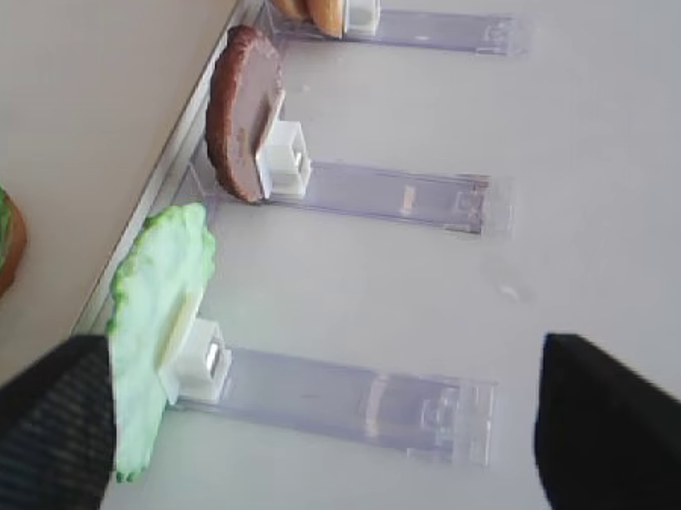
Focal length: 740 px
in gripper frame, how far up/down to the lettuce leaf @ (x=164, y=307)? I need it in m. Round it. The gripper should go 0.07 m down.
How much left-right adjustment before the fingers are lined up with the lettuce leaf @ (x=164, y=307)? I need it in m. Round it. Something like 0.07 m to the left.
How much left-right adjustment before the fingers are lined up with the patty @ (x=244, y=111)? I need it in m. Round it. Something like 0.04 m to the left.
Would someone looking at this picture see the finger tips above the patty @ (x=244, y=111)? No.
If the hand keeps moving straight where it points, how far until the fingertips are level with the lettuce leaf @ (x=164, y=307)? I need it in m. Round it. Around 0.17 m to go.
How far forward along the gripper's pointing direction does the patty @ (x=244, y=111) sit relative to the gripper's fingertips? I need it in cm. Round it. Roughly 26 cm.
